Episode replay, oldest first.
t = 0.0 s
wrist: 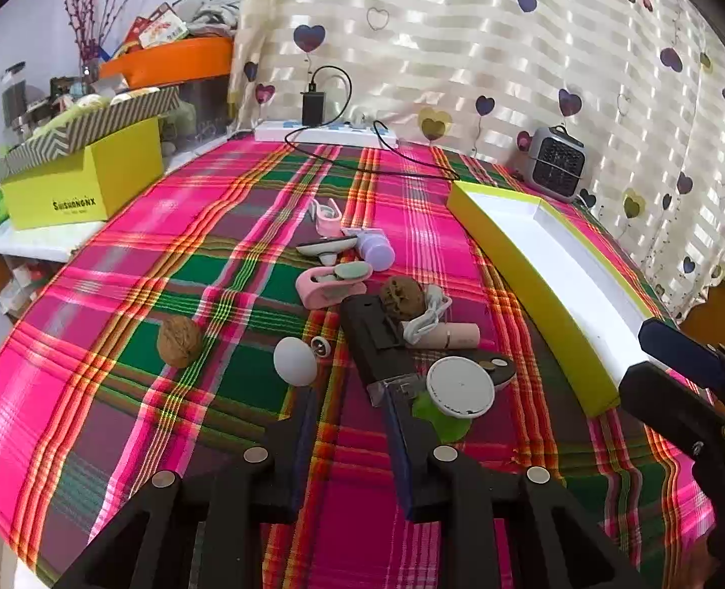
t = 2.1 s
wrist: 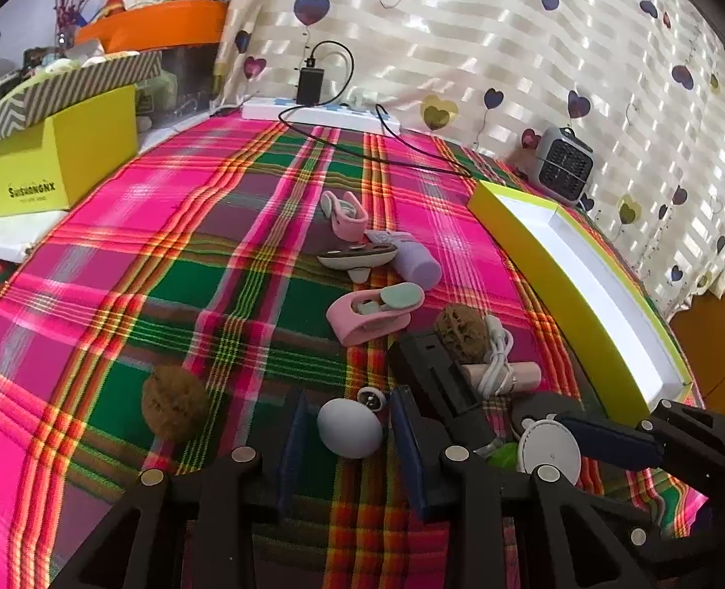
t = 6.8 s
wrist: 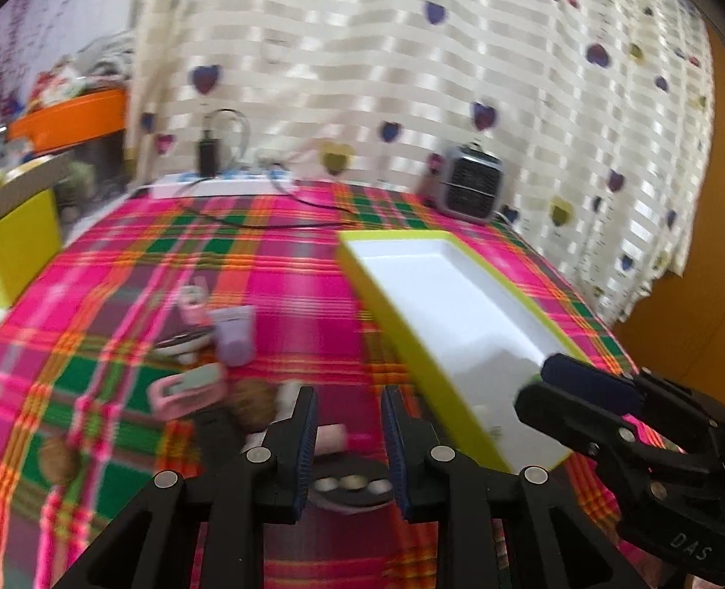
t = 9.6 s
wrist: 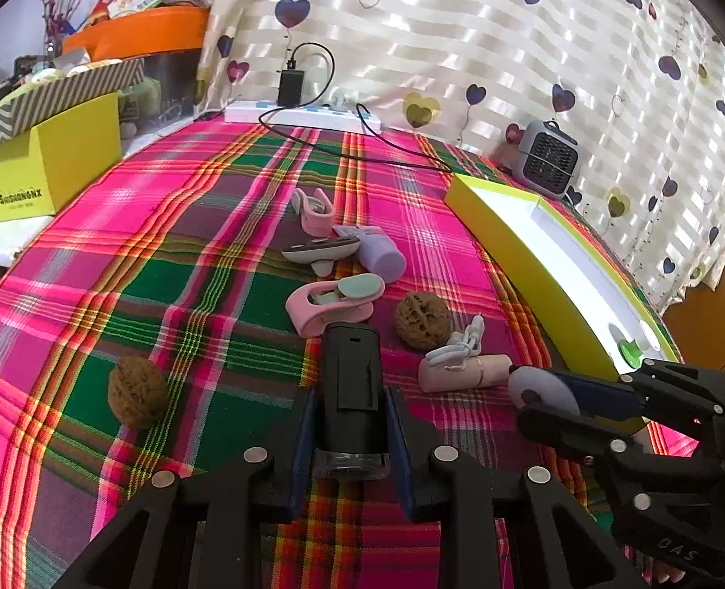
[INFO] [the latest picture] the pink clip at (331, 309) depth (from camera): 0.144 m
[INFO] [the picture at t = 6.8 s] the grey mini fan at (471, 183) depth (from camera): 0.500 m
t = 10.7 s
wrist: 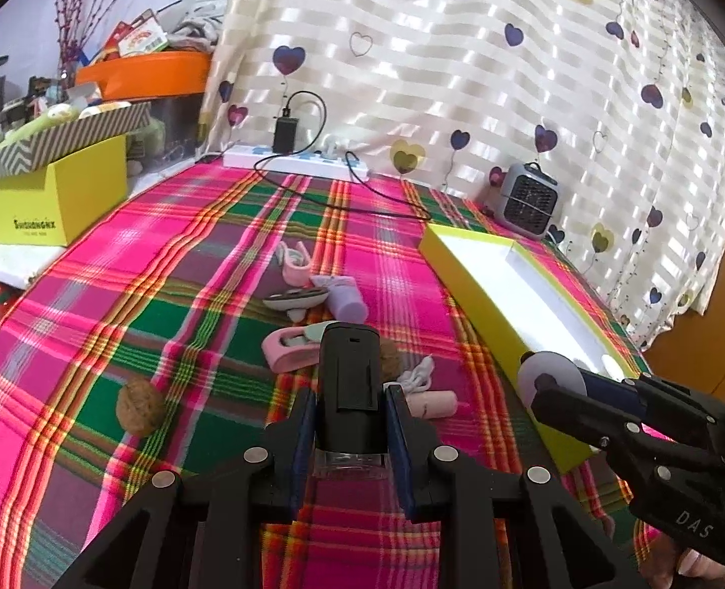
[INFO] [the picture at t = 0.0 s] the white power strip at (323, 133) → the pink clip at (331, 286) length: 0.411 m
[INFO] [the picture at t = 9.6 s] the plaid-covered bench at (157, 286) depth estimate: 0.151 m
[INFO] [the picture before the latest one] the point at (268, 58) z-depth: 0.433 m
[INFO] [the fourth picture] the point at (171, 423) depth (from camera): 0.103 m
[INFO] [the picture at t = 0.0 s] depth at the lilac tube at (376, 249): 0.220 m
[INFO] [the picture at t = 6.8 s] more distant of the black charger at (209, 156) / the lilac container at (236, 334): the black charger
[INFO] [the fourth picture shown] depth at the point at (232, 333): 0.141 m
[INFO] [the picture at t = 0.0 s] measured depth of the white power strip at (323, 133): 0.491 m
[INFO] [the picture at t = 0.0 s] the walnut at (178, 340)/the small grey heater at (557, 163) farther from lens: the small grey heater
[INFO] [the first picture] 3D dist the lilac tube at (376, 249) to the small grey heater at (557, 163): 0.477 m
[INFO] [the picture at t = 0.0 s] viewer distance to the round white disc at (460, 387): 0.131 m
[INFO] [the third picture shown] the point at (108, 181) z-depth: 0.394 m
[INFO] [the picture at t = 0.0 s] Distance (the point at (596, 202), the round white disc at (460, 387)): 0.718 m
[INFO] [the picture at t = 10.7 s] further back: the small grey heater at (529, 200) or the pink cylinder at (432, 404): the small grey heater
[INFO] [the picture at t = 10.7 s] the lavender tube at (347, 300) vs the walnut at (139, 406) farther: the lavender tube
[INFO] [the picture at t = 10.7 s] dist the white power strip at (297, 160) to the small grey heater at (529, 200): 0.423 m
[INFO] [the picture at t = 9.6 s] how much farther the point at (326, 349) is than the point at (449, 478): 0.061 m
